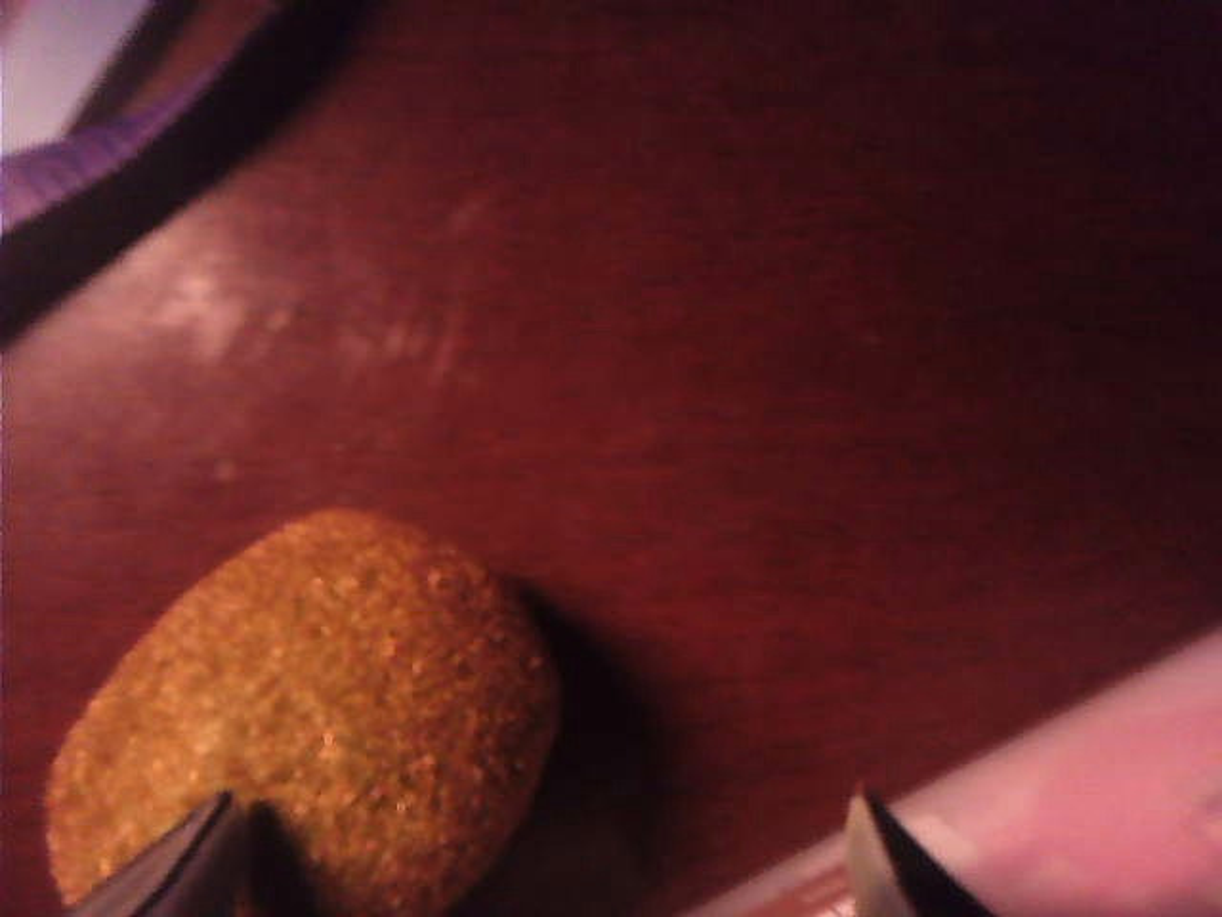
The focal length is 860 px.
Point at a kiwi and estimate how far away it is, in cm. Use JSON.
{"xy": [314, 709], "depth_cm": 10.8}
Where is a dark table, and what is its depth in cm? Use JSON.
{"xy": [766, 381], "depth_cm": 17.3}
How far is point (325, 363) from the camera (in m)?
0.16
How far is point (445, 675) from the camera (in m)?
0.11
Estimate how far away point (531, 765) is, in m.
0.12
